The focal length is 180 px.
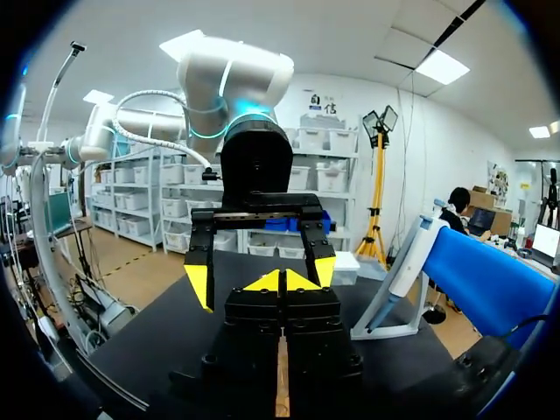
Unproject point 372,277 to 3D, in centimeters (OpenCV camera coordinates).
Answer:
(27.8, 23.1, 49.9)

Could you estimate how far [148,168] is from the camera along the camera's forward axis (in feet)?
6.64

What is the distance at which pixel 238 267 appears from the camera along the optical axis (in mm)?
608

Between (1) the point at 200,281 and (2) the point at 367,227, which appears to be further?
(2) the point at 367,227

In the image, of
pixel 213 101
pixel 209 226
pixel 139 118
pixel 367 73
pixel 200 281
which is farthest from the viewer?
pixel 367 73

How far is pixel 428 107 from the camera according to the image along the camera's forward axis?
6.439 ft

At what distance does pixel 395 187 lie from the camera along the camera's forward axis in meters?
2.19

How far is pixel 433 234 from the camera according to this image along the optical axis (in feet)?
0.59

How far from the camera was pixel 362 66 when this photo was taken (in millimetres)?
1734

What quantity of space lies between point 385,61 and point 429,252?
8.097 feet

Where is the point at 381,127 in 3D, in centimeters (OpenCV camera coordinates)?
(93.1, -73.6, 148.1)

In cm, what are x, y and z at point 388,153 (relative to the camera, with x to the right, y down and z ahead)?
(141.5, -68.7, 215.3)

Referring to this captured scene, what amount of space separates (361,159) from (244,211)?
7.629 ft

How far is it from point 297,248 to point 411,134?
2285 mm

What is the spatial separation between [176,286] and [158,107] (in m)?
3.42

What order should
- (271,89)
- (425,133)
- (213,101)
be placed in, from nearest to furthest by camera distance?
(271,89) → (213,101) → (425,133)

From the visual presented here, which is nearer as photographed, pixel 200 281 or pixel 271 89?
pixel 200 281

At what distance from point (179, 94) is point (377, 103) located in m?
3.12

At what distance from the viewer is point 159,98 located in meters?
2.40

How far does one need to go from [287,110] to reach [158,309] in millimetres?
2457

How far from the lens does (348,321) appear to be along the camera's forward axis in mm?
348

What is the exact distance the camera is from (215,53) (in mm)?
173

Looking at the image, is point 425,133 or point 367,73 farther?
point 425,133
